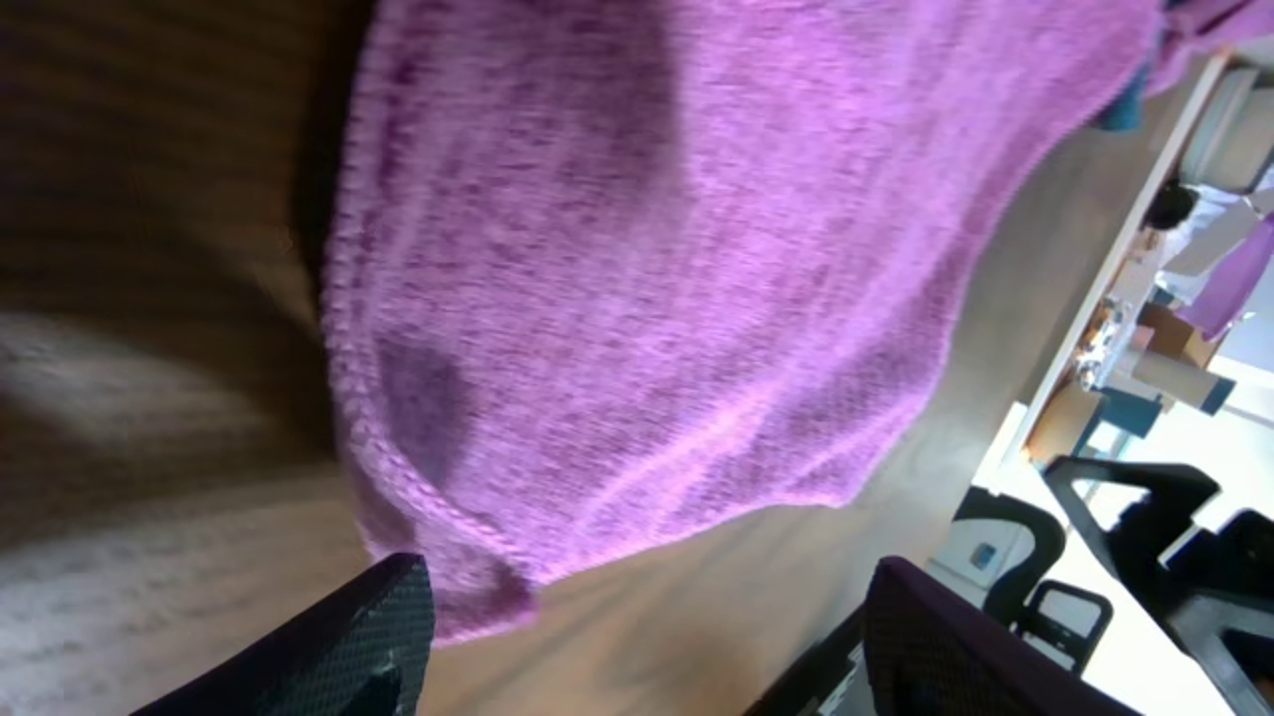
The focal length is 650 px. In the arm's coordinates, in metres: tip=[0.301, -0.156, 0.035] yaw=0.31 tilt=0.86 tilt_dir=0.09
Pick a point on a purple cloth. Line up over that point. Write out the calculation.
Purple cloth: at (679, 189)
Going straight down, the gripper lands at: (448, 442)
Offset right in the image ≈ 0.064 m
Offset up in the image ≈ 0.031 m
Image right, in the arm's axes = (cos(yaw), sin(yaw)) = (cos(0.31), sin(0.31)) = (0.952, 0.305)
Image up, in the arm's axes = (-sin(yaw), cos(yaw)) = (-0.305, 0.952)
Move = offset right * image right + offset up * image up = 0.064 * (0.952, 0.305) + 0.031 * (-0.305, 0.952) = (0.051, 0.049) m
Target = tip + move = (0.301, -0.156) + (0.051, 0.049) = (0.352, -0.107) m
Distance to move = sqrt(0.051^2 + 0.049^2) = 0.071 m
Already lined up (within 0.02 m)? 0.071 >= 0.02, so no
